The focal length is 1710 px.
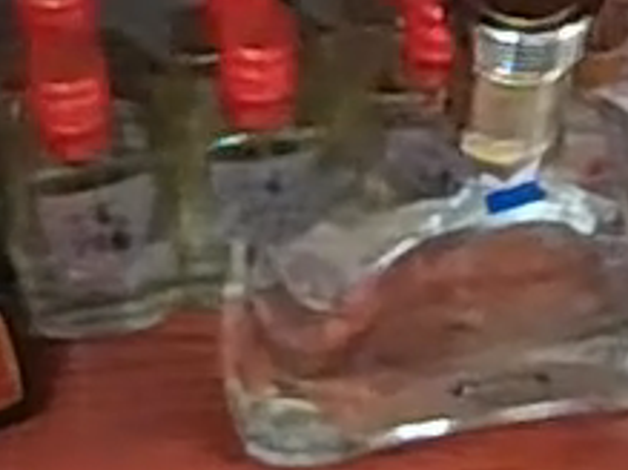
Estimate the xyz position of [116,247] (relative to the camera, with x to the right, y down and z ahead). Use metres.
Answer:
(-0.074, 0.005, 0.635)

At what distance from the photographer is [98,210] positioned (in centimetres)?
61.8

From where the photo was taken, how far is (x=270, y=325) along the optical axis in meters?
0.61

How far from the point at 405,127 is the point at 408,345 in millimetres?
78

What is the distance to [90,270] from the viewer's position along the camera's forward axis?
659mm

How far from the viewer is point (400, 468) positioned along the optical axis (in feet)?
2.21

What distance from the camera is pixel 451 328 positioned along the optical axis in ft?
2.02

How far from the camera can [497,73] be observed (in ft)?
1.67

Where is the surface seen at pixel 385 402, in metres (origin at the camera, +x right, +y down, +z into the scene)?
(0.026, 0.062, 0.647)

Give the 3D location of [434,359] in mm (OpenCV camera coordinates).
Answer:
(42, 44, 619)

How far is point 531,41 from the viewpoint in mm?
500

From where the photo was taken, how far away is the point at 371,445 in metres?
0.68

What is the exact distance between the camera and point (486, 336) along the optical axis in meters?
0.62

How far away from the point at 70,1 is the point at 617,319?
225mm

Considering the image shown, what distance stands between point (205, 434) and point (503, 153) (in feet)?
0.69
